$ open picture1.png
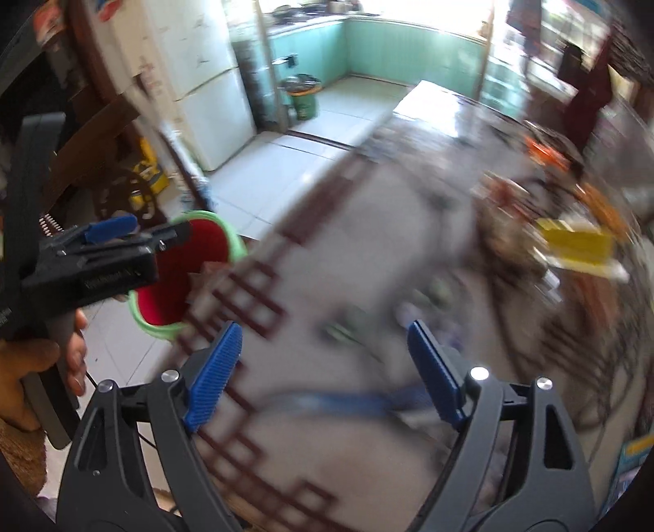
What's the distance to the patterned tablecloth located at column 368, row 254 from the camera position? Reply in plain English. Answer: Somewhere near 28.1 centimeters.
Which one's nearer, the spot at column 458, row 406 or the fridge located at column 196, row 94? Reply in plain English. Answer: The spot at column 458, row 406 is closest.
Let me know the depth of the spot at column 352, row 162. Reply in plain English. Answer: Around 36.3 centimeters.
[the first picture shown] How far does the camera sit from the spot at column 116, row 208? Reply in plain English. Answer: Maybe 44.7 centimeters.
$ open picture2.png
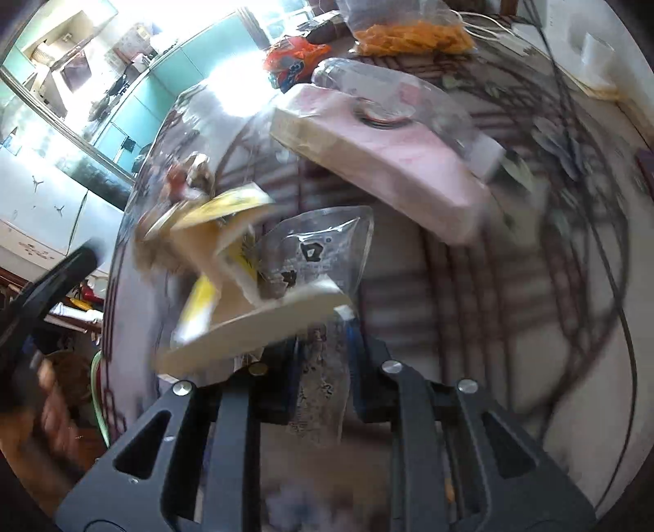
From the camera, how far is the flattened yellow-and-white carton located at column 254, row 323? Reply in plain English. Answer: Estimated at 7.6 centimeters.
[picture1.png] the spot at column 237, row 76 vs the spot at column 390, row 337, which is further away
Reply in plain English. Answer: The spot at column 237, row 76 is farther.
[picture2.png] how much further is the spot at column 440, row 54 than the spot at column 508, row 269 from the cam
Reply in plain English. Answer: 9.5 centimeters more distance.
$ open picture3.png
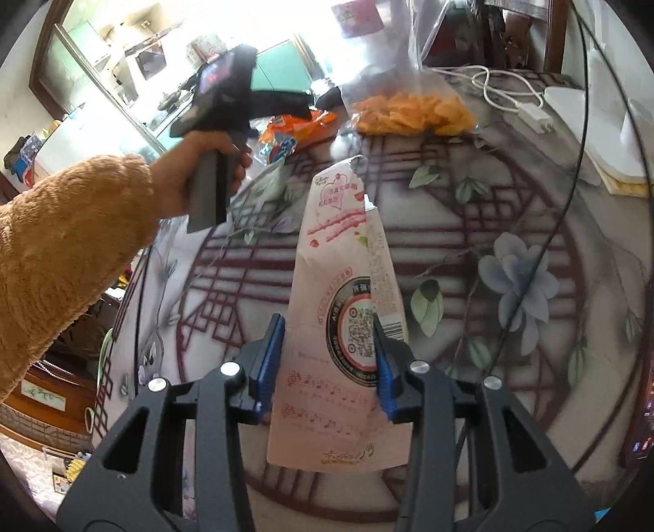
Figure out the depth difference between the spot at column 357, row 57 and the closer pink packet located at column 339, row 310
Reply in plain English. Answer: Looks like 14.4 centimeters.
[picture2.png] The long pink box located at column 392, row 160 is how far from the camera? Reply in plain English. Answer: 11.9 centimeters.
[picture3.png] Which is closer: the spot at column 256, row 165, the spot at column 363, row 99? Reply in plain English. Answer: Should be the spot at column 363, row 99.
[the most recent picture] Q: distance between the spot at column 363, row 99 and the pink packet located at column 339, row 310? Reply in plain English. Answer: Looks like 29.9 centimeters.
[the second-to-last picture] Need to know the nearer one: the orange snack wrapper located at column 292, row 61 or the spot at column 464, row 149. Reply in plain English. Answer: The spot at column 464, row 149 sits closer.
